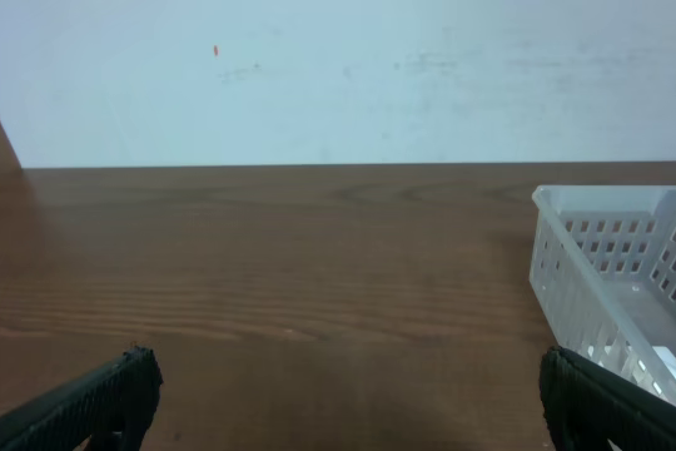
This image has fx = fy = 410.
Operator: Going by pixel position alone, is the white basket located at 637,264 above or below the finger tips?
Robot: above
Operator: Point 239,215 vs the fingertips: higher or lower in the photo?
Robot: higher
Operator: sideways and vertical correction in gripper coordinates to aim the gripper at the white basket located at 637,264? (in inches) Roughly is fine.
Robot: 10 in right; 5 in down
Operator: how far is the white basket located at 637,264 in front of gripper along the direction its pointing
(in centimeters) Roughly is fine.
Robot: 24 cm
